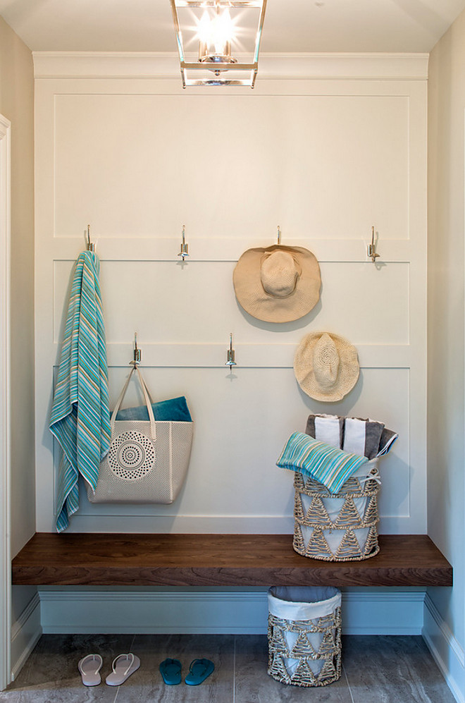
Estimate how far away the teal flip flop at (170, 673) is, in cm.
225.4
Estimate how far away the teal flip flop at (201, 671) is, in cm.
225.8
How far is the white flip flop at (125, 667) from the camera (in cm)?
228.9
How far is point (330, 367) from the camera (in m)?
2.467
